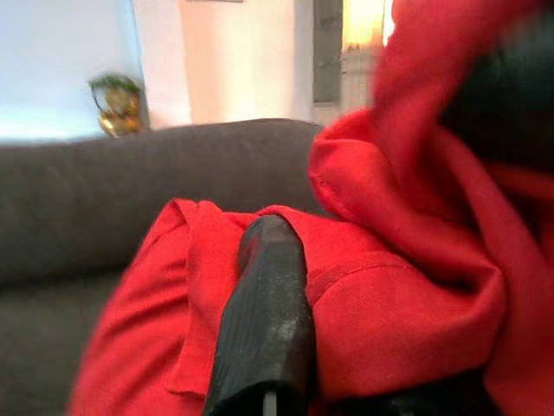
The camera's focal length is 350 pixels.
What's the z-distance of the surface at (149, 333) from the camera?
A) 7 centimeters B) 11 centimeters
B)
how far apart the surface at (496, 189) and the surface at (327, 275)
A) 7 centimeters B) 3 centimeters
B)
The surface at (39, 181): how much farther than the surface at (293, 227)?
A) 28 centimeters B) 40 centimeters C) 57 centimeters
B)
